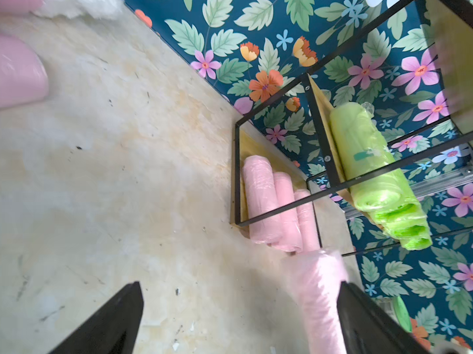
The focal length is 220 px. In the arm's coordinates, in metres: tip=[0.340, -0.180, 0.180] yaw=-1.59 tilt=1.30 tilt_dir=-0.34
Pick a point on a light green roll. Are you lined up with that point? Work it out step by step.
Light green roll: at (361, 143)
Spot straight below the gripper: (91, 326)
Gap right in the image ≈ 0.160 m
Gap up in the image ≈ 0.172 m
Image right, in the arm's axes = (cos(yaw), sin(yaw)) = (cos(-1.59), sin(-1.59)) = (-0.019, -1.000)
Image up, in the arm's axes = (-sin(yaw), cos(yaw)) = (1.000, -0.019)
Move = gap right · image right + gap up · image up = 0.160 · (-0.019, -1.000) + 0.172 · (1.000, -0.019) = (0.169, -0.163) m
Goal = tip + move = (0.340, -0.180) + (0.169, -0.163) = (0.509, -0.343) m
Length of the move = √(0.169² + (-0.163)²) = 0.235 m
Lined up (within 0.02 m)? 0.235 ≥ 0.02, so no
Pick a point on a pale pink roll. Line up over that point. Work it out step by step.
Pale pink roll: at (265, 231)
Spot straight below the gripper: (91, 326)
Gap right in the image ≈ 0.177 m
Gap up in the image ≈ 0.122 m
Image right, in the arm's axes = (cos(yaw), sin(yaw)) = (cos(-1.59), sin(-1.59)) = (-0.019, -1.000)
Image up, in the arm's axes = (-sin(yaw), cos(yaw)) = (1.000, -0.019)
Move = gap right · image right + gap up · image up = 0.177 · (-0.019, -1.000) + 0.122 · (1.000, -0.019) = (0.119, -0.179) m
Goal = tip + move = (0.340, -0.180) + (0.119, -0.179) = (0.459, -0.359) m
Length of the move = √(0.119² + (-0.179)²) = 0.215 m
Lined up before the move (within 0.02 m)? 0.215 ≥ 0.02, so no
